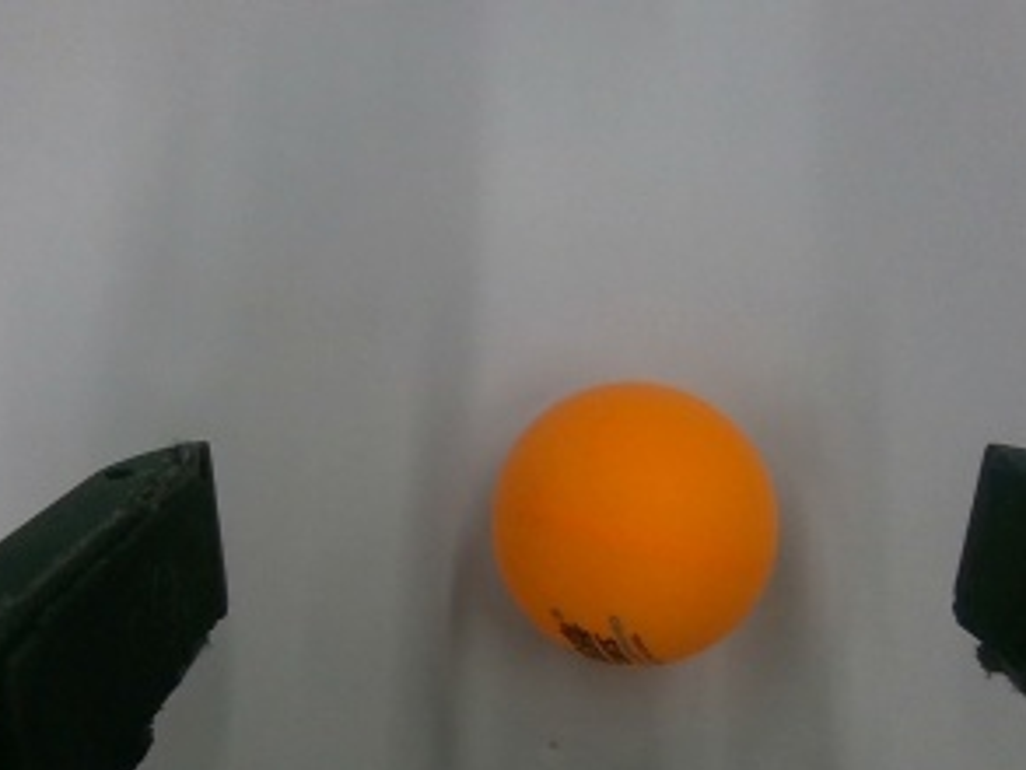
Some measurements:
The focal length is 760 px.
Question: How wide is the orange ball, for grasping purposes?
Answer: around 4.0 centimetres

